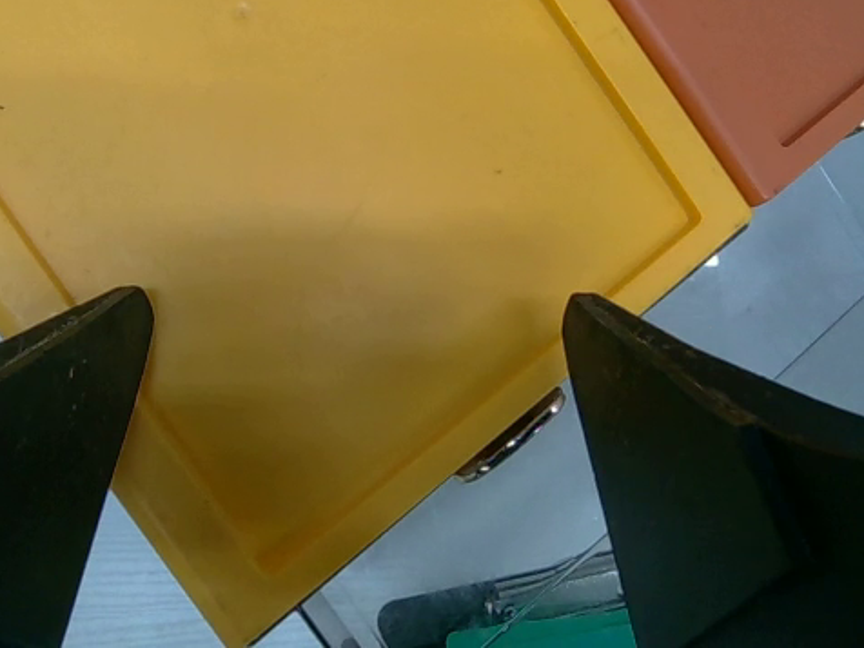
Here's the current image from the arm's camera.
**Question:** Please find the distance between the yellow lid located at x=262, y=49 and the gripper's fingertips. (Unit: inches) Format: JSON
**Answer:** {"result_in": 2.5}

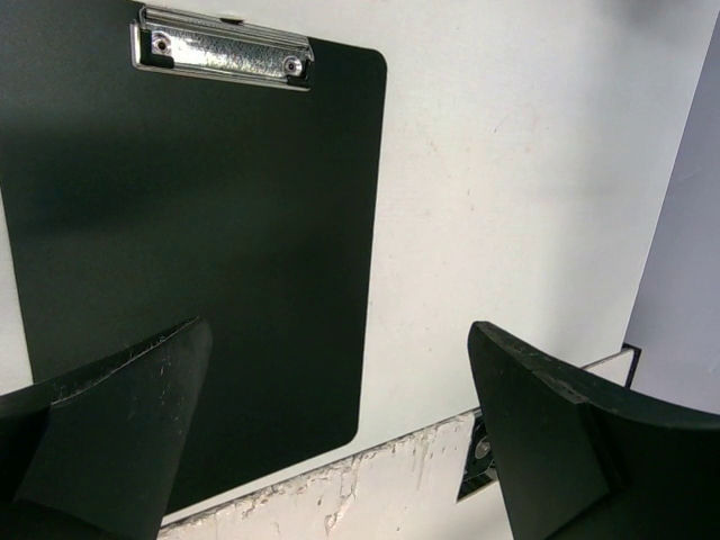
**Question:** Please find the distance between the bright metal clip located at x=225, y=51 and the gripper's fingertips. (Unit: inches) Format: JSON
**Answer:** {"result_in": 6.8}

